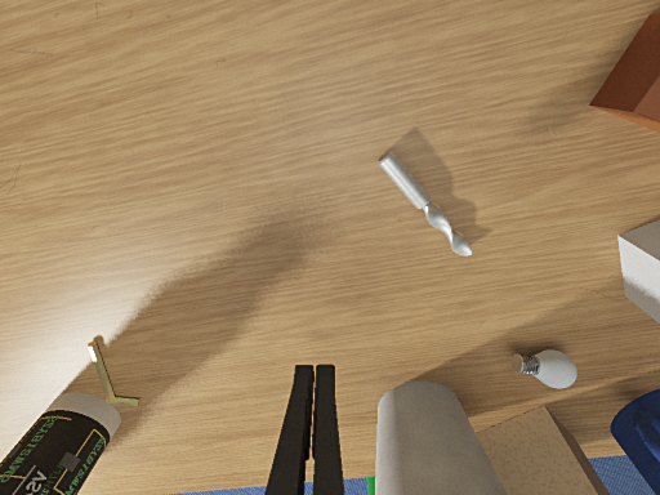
Q: What is the depth value of the cup seen at (x=429, y=445), in millimetres?
A: 192 mm
Q: Looking at this photo, what's the depth of the bulb seen at (x=547, y=368), in millimetres?
A: 202 mm
Q: The box seen at (x=539, y=456) — depth, in millimetres?
A: 227 mm
Q: Range to the hex key seen at (x=106, y=379), in millimetres?
A: 240 mm
Q: how far away is pixel (x=112, y=66) from the camera in this shot
(Unit: millimetres)
A: 140 mm
Q: I need the actual distance from pixel (x=130, y=348) to the bulb seen at (x=547, y=368), not the on-screen one. (Unit: millimetres)
A: 282 mm
Q: Which object has the greater depth, pixel (x=459, y=447) or pixel (x=312, y=186)?
A: Pixel (x=459, y=447)
